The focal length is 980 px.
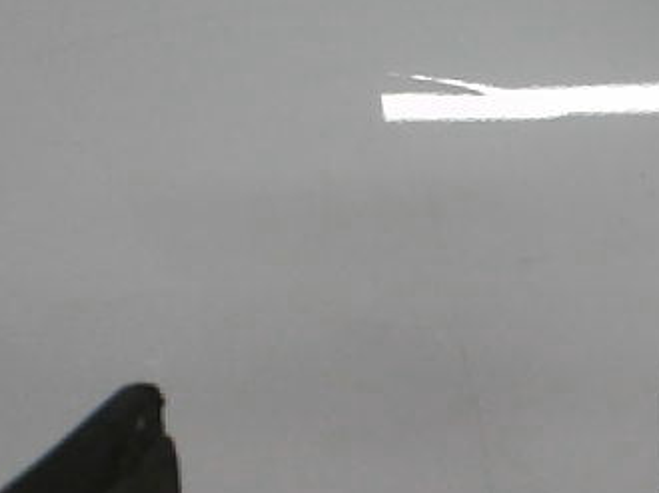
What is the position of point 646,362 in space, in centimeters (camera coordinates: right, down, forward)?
(12.0, 4.4, 37.0)

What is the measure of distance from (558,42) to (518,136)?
3.8cm

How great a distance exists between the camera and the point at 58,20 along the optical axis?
0.387 m

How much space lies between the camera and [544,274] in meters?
0.372

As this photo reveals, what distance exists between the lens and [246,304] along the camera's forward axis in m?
0.389

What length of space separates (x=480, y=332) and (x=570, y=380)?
1.52 inches

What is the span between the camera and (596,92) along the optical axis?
362 mm

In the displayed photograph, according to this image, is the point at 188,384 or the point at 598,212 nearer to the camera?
the point at 598,212

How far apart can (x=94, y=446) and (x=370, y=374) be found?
0.950ft

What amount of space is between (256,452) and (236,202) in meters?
0.098

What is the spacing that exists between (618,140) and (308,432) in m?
0.164

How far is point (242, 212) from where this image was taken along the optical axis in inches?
15.14

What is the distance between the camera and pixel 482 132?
1.211 feet

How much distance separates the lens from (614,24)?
1.177ft

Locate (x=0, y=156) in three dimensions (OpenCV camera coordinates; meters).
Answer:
(-0.128, -0.036, 0.396)

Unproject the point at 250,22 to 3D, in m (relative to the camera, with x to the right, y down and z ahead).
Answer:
(-0.030, -0.086, 0.376)

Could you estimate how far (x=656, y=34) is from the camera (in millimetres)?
357

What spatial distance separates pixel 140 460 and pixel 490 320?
28.4cm

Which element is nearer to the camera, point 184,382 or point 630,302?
point 630,302

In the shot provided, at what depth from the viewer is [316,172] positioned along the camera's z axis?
1.243 feet
